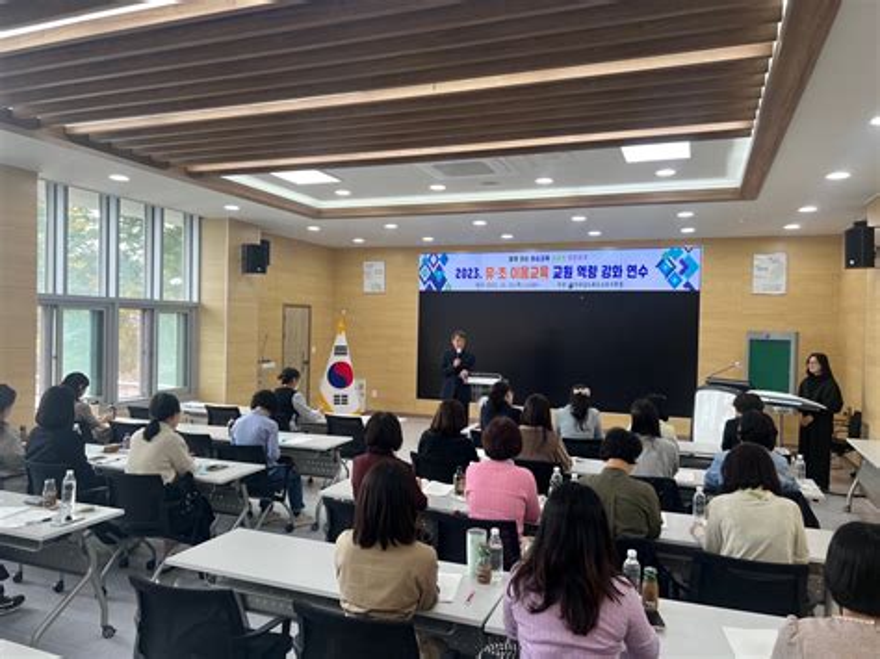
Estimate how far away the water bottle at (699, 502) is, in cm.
330.5
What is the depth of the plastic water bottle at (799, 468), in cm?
419.1
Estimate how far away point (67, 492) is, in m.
3.303
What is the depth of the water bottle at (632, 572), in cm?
223.2
